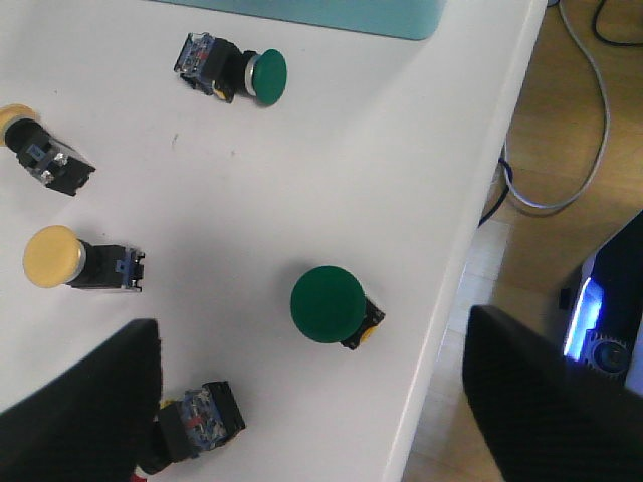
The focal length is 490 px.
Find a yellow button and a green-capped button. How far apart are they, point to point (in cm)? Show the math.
Yellow button: pixel (54, 250), depth ≈ 29.6 cm
Green-capped button: pixel (329, 298), depth ≈ 24.3 cm
Offset in the image plane ≈ 16.4 cm
Depth offset = 29.6 − 24.3 = 5.3 cm
Total distance = √(offset in the image plane² + depth offset²) = √(16.4² + 5.3²) = 17.2 cm
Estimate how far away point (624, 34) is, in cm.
109.9
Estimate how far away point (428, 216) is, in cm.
31.7
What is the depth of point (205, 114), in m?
0.379
